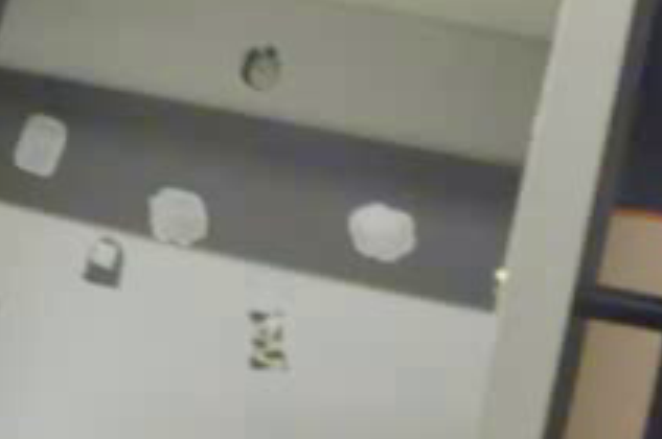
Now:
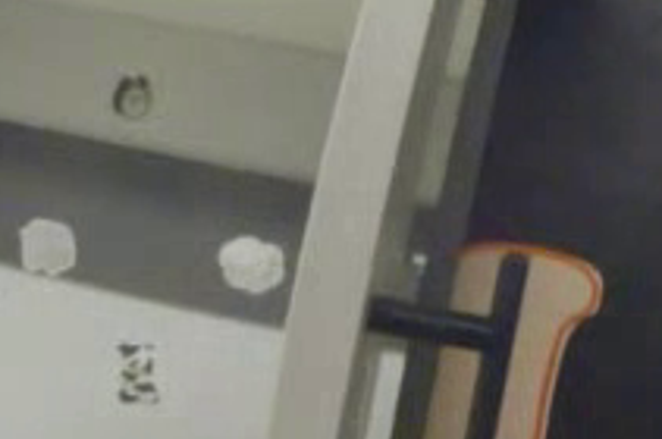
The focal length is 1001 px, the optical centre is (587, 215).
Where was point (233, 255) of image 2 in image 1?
[363, 223]
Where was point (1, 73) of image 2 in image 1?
[126, 45]
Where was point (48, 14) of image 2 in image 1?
out of view
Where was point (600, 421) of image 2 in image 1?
out of view
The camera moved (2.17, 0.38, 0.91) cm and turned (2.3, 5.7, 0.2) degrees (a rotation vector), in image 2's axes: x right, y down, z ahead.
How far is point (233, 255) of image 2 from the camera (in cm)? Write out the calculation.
Same point in image 1: (363, 223)
Lens distortion: too large to triangulate
Estimated depth: about 67.2 cm
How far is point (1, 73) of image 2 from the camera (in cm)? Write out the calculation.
Same point in image 1: (126, 45)
Lens distortion: too large to triangulate
Estimated depth: about 64.6 cm
